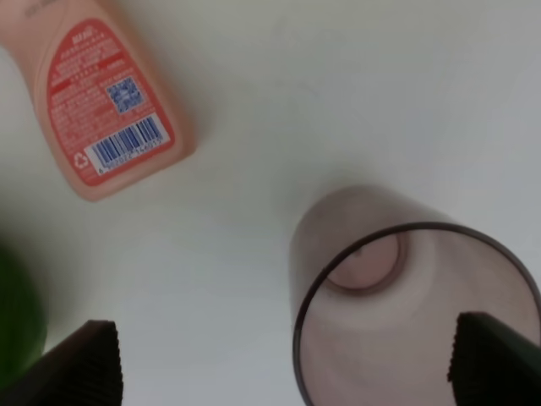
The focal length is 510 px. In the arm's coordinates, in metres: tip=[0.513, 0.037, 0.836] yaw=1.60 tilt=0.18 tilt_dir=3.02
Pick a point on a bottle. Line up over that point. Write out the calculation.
Bottle: pixel (115, 126)
Spot straight below the gripper: (274, 221)
Error right in the image ≈ -0.059 m
Error up in the image ≈ 0.045 m
Image right, in the arm's axes = (cos(yaw), sin(yaw)) = (cos(1.60), sin(1.60)) = (-0.029, 1.000)
Image up, in the arm's axes = (-sin(yaw), cos(yaw)) = (-1.000, -0.029)
Move = error right × image right + error up × image up = -0.059 × (-0.029, 1.000) + 0.045 × (-1.000, -0.029) = (-0.043, -0.060) m
Target = tip + move = (0.513, 0.037) + (-0.043, -0.060) = (0.470, -0.023) m
Length of the move = √((-0.043)² + (-0.060)²) = 0.074 m
Lined up before the move (within 0.02 m)? 0.074 ≥ 0.02, so no
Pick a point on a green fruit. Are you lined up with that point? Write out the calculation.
Green fruit: pixel (23, 325)
Spot straight below the gripper: (274, 221)
Error right in the image ≈ -0.097 m
Error up in the image ≈ -0.029 m
Image right, in the arm's axes = (cos(yaw), sin(yaw)) = (cos(1.60), sin(1.60)) = (-0.029, 1.000)
Image up, in the arm's axes = (-sin(yaw), cos(yaw)) = (-1.000, -0.029)
Move = error right × image right + error up × image up = -0.097 × (-0.029, 1.000) + (-0.029) × (-1.000, -0.029) = (0.032, -0.096) m
Target = tip + move = (0.513, 0.037) + (0.032, -0.096) = (0.545, -0.059) m
Length of the move = √(0.032² + (-0.096)²) = 0.101 m
Lined up (within 0.02 m)? 0.101 ≥ 0.02, so no
